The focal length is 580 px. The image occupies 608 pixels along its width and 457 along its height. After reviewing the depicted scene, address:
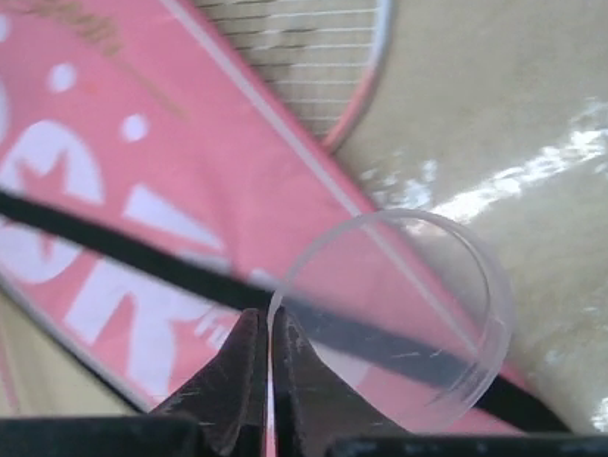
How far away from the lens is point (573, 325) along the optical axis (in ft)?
0.921

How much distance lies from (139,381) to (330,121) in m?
0.187

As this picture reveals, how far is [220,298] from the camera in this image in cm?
32.0

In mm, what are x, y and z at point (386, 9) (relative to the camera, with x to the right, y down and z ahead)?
(43, -115, 312)

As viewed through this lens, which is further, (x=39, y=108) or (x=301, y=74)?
(x=39, y=108)

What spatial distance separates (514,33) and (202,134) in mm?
169

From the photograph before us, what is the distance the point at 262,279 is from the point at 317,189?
5.7 centimetres

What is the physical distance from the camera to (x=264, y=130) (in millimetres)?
313

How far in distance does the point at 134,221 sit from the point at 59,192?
0.060 m

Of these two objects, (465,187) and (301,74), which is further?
(301,74)

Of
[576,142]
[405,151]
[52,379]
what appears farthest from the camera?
[52,379]

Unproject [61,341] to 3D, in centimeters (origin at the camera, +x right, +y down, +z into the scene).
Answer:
(-15.2, 7.0, 35.1)

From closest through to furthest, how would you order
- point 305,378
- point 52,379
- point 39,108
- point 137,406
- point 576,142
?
point 305,378 → point 576,142 → point 137,406 → point 39,108 → point 52,379

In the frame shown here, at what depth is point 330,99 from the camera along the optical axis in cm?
32.3

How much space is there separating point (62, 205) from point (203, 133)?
0.358 ft

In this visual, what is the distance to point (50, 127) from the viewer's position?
36.1cm

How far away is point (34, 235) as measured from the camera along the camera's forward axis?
0.366 metres

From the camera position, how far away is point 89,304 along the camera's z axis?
348 mm

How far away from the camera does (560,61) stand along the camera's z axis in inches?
11.24

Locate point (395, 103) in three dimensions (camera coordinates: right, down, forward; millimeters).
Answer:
(48, -66, 313)

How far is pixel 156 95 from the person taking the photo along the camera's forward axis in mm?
332

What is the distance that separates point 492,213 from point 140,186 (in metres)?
0.196

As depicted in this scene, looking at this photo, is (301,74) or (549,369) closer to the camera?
(549,369)
